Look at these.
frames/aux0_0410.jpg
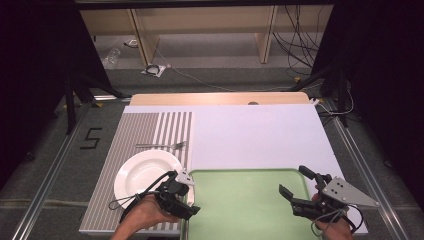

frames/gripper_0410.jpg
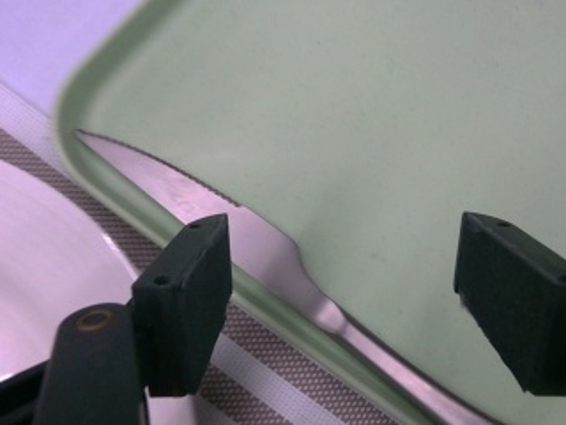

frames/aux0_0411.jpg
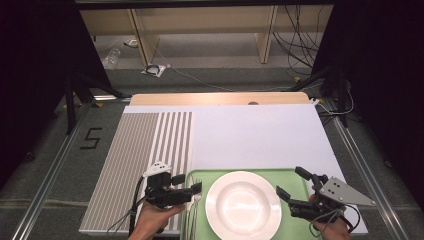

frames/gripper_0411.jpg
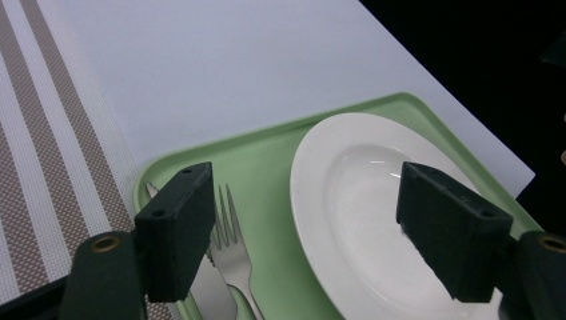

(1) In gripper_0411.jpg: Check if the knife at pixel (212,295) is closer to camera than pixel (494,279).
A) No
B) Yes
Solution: A) No
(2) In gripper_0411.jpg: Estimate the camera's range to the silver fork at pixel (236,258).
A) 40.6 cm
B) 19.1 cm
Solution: B) 19.1 cm
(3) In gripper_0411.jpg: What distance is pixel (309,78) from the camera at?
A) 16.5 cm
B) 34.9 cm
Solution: B) 34.9 cm
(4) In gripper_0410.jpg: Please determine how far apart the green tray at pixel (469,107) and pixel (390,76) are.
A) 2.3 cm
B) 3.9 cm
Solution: B) 3.9 cm
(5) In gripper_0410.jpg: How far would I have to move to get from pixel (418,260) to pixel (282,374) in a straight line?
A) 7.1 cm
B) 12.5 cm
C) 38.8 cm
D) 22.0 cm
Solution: A) 7.1 cm
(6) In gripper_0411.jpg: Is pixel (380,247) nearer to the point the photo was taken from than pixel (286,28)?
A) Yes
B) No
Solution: A) Yes
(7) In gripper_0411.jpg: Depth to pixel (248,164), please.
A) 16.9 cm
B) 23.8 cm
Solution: B) 23.8 cm
